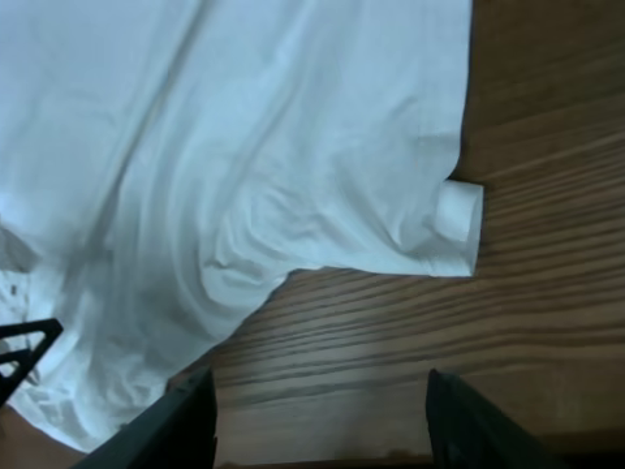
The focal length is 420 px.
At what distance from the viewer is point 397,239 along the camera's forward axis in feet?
0.992

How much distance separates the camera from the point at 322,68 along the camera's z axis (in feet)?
0.919

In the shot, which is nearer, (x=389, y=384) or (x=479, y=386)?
(x=479, y=386)

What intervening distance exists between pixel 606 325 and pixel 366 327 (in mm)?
167

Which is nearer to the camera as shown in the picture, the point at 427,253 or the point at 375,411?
the point at 427,253

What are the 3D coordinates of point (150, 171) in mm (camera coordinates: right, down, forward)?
(-135, -53, 358)

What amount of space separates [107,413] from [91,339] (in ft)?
0.271

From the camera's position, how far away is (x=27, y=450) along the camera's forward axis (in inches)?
23.48

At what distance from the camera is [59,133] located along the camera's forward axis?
379mm

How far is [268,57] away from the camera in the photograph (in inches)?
11.44

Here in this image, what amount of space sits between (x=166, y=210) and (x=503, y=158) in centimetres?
26.8

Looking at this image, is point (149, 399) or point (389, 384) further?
point (149, 399)

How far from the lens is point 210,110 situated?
32.0cm

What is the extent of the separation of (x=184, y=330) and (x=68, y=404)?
18.6cm

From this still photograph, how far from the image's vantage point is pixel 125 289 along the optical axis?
415 millimetres

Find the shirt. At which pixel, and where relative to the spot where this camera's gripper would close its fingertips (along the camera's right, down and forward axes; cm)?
[206, 145], offset (-8.6, -10.4, 23.6)

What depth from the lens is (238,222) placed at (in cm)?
34.5

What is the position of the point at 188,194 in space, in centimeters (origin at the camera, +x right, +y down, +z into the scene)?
(-10.2, -3.3, 35.3)
